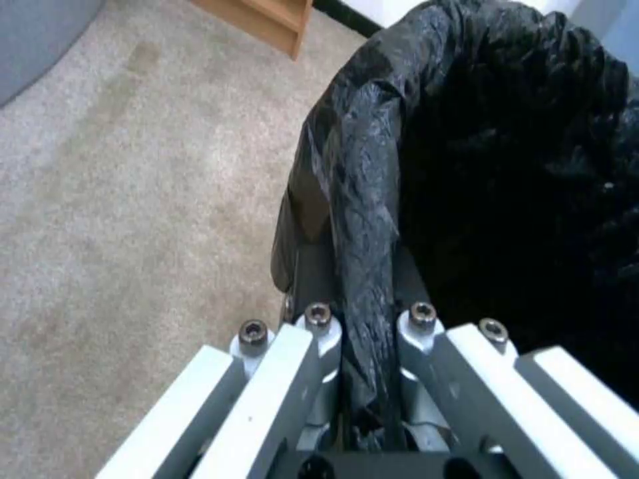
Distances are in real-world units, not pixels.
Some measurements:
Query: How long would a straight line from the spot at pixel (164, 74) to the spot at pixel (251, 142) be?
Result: 0.196 m
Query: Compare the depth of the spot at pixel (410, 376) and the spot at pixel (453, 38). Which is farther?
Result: the spot at pixel (453, 38)
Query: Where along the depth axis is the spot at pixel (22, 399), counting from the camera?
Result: 0.327 m
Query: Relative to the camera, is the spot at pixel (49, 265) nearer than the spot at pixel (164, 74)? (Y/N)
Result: Y
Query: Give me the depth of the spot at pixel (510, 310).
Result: 0.226 m
